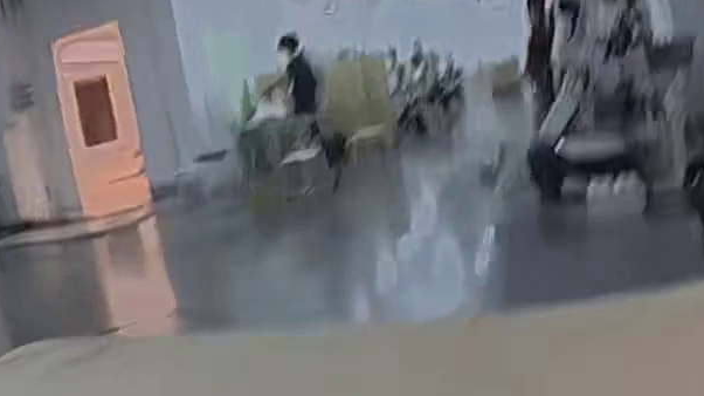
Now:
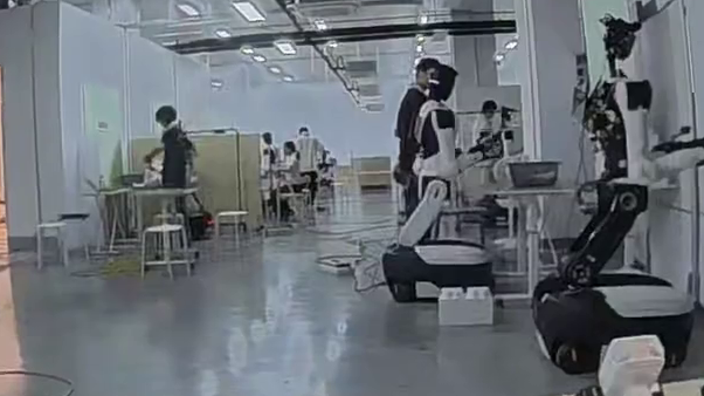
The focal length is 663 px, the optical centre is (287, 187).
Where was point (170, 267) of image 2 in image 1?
[311, 195]
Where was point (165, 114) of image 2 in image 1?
[287, 43]
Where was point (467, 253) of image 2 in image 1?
[609, 144]
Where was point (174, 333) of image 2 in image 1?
[323, 258]
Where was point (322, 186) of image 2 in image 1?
[452, 96]
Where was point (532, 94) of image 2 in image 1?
out of view
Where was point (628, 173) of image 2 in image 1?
out of view
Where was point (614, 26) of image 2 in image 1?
out of view
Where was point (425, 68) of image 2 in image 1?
out of view
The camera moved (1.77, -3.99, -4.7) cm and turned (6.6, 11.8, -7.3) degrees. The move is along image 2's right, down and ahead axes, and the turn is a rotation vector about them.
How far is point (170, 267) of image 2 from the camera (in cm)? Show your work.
In image 1: (311, 195)
Lens distortion: small
Without the rotation = (311, 195) rotated by (-6.6, -11.8, 7.3) degrees = (167, 267)
Parallax in x = 167 − 170 = -3 px, too small to triangulate
Depth ≈ 584.7 cm
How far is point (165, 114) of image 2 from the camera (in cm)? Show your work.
In image 1: (287, 43)
Lens distortion: small
Without the rotation = (287, 43) rotated by (-6.6, -11.8, 7.3) degrees = (164, 112)
Parallax in y = 112 − 114 = -2 px, too small to triangulate
Depth ≈ 727.8 cm
